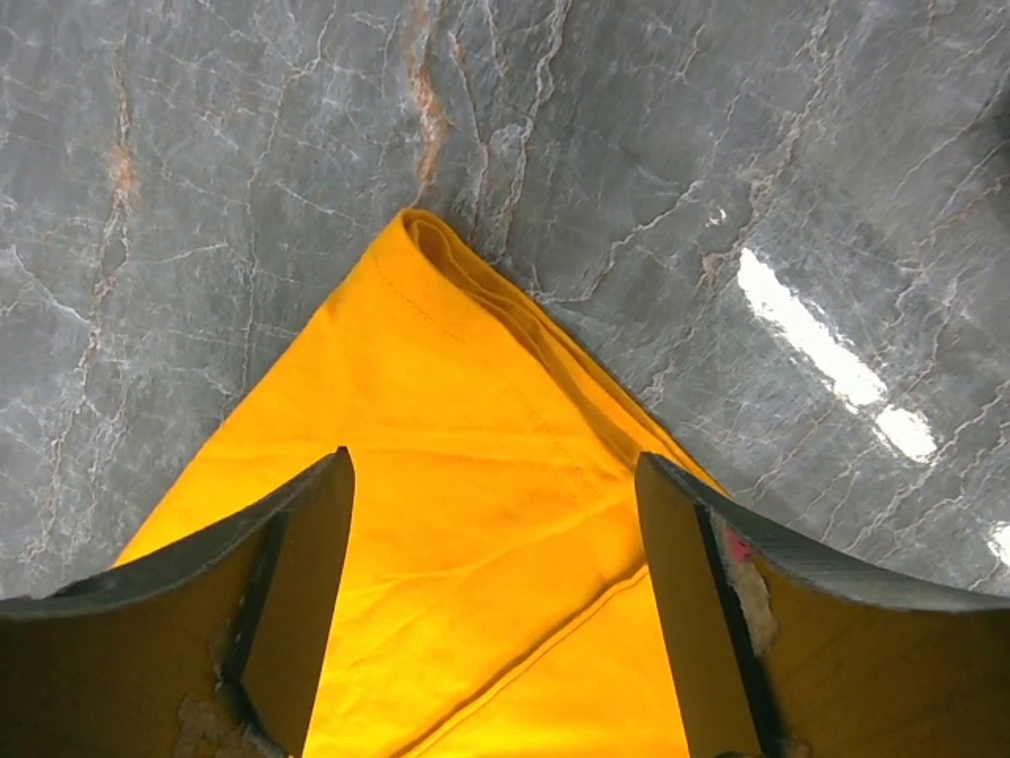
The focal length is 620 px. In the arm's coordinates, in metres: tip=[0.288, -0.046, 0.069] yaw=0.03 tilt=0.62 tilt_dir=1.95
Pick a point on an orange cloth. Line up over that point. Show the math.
Orange cloth: at (496, 624)
Where the gripper would land: (530, 407)
Gap right in the image ≈ -0.014 m
Gap up in the image ≈ -0.090 m
Image right, in the arm's axes = (cos(yaw), sin(yaw)) = (cos(0.03), sin(0.03)) = (1.000, 0.030)
Image up, in the arm's axes = (-sin(yaw), cos(yaw)) = (-0.030, 1.000)
Move = gap right × image right + gap up × image up = -0.014 × (1.000, 0.030) + (-0.090) × (-0.030, 1.000) = (-0.011, -0.090) m
Goal = tip + move = (0.288, -0.046) + (-0.011, -0.090) = (0.277, -0.136) m
Distance to move = √((-0.011)² + (-0.090)²) = 0.091 m
Already lined up (within 0.02 m)? 0.091 ≥ 0.02, so no
